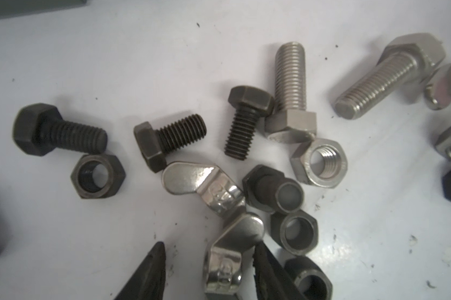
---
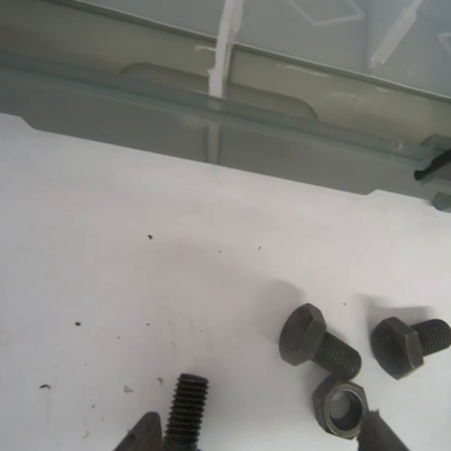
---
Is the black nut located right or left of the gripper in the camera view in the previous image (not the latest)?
left
